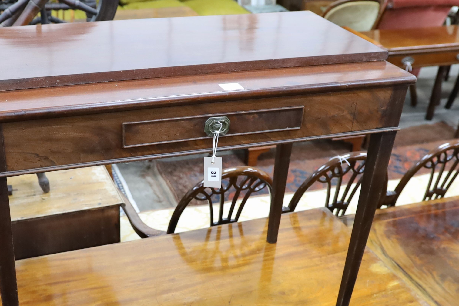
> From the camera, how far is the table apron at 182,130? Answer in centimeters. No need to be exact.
167
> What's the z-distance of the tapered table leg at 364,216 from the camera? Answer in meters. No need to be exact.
1.92
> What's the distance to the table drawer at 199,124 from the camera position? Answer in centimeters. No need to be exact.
167
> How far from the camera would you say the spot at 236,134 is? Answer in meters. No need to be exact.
1.71
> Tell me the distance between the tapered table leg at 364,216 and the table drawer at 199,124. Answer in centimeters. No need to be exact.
51
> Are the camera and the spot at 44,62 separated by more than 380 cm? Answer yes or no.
no
